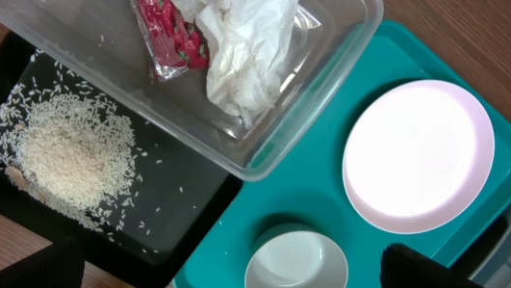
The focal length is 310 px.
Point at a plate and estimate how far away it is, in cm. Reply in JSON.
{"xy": [418, 155], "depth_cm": 38.4}
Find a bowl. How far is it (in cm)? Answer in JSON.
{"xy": [295, 274], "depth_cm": 40.9}
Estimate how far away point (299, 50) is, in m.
0.341
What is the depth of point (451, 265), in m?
0.421
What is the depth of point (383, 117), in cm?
36.9
